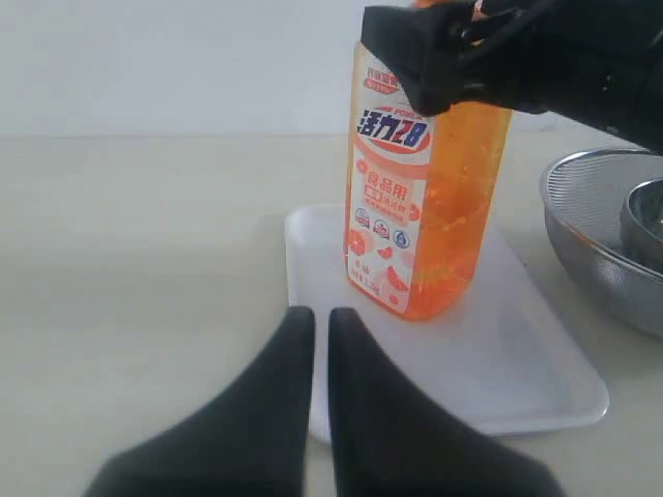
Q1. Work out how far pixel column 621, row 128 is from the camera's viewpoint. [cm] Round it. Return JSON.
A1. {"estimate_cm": 22}

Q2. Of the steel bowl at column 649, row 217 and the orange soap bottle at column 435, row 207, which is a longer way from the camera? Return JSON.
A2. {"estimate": "steel bowl"}

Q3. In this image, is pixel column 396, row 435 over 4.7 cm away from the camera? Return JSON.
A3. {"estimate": true}

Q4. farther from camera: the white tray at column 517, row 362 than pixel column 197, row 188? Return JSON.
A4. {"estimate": false}

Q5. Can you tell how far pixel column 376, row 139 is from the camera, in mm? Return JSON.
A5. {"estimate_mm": 325}

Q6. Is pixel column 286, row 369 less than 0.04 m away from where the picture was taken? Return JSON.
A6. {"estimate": false}

